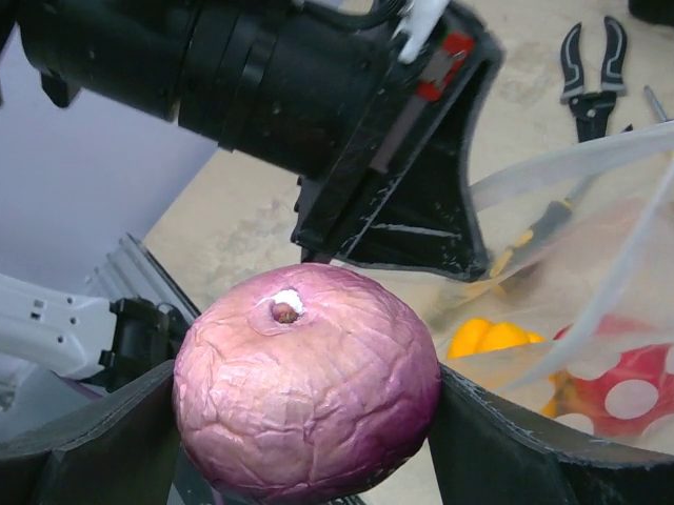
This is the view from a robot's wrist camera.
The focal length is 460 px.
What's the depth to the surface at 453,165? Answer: About 17.5 centimeters
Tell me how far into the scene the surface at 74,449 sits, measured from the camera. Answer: About 6.9 centimeters
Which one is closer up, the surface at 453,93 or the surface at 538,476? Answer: The surface at 538,476
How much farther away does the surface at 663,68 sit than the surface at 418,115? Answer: About 29.9 centimeters
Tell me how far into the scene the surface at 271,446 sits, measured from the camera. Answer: About 9.1 centimeters
